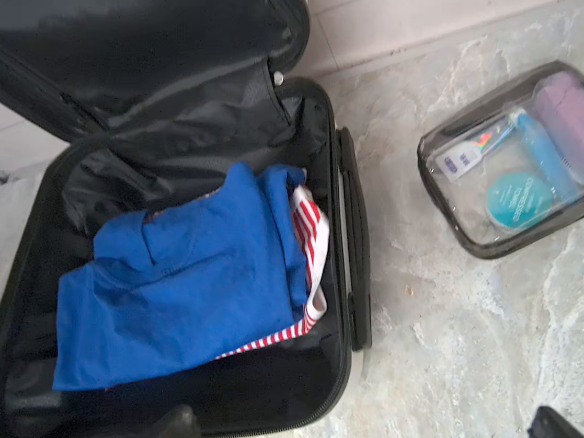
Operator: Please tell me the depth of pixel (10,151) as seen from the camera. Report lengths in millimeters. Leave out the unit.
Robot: 788
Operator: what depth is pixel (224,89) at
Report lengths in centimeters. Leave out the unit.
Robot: 42.9
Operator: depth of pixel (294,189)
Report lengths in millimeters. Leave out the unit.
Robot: 365
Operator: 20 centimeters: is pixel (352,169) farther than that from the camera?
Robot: yes
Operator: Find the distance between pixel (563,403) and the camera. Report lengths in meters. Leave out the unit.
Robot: 0.262
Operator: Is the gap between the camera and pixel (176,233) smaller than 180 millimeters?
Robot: no
